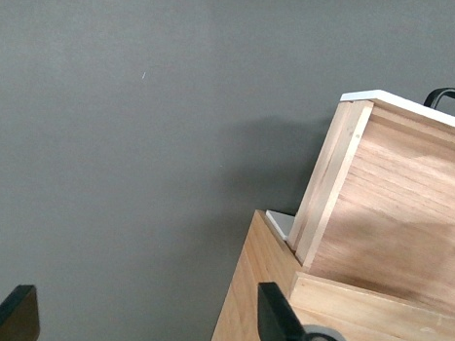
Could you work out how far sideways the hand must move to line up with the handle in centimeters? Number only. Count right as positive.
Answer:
29.8
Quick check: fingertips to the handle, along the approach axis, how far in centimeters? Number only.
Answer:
23.9
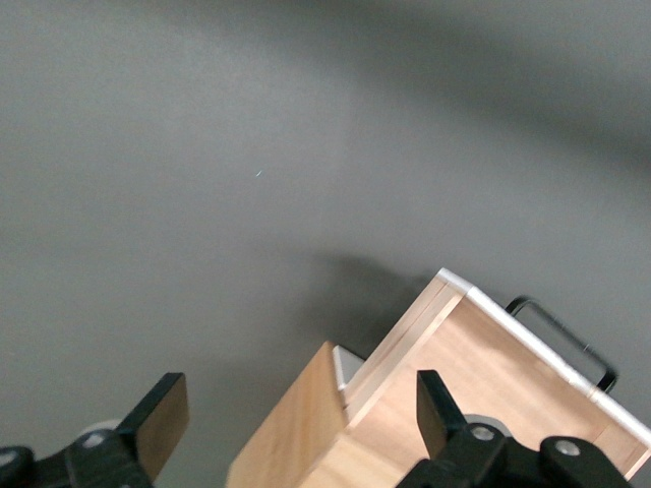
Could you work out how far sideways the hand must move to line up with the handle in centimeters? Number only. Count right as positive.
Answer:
21.8
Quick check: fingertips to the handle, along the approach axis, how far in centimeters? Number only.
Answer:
25.5
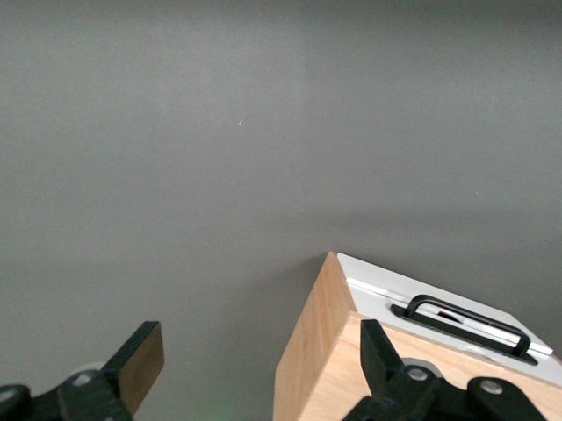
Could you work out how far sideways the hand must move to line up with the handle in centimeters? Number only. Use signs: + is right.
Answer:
16.5
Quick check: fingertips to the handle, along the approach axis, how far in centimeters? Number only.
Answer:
25.0
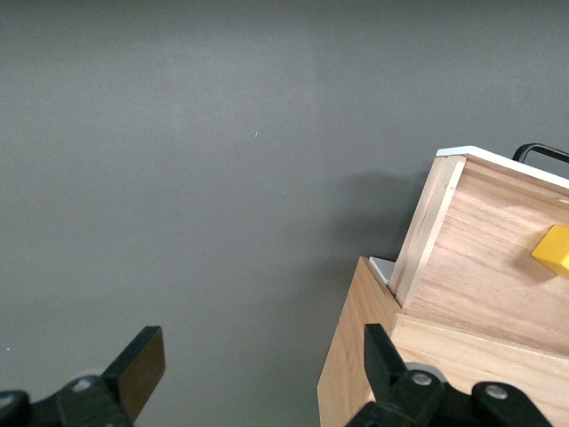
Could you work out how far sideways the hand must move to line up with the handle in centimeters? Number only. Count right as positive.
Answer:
30.2
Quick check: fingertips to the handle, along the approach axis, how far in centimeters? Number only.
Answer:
23.8
